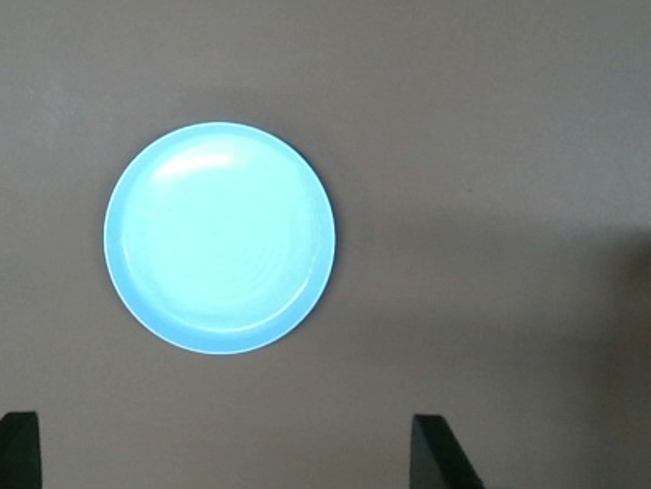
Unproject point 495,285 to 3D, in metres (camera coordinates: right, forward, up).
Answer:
(0.137, 0.528, -0.032)

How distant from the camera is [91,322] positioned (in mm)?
519

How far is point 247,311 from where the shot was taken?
1.700 ft

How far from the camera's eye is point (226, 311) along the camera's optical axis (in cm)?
51.8

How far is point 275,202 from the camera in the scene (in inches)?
20.00

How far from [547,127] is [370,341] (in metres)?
0.22

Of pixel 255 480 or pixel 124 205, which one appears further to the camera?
pixel 255 480

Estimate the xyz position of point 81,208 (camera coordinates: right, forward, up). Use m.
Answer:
(-0.204, 0.509, 0.030)

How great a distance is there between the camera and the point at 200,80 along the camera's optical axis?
50.3cm

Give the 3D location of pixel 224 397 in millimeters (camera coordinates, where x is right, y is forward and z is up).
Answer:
(-85, 529, -128)

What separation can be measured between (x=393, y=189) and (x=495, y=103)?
0.11 meters

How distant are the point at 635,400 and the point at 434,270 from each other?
0.638 ft

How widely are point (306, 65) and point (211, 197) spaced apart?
0.431 feet

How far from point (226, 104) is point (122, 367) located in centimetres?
23.7

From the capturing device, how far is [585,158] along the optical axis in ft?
1.71

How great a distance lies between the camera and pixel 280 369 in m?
0.53

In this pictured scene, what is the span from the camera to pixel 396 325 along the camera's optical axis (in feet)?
1.73

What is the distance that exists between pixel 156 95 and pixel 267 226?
0.14m

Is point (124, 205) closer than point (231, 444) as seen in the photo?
Yes

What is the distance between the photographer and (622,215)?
526mm
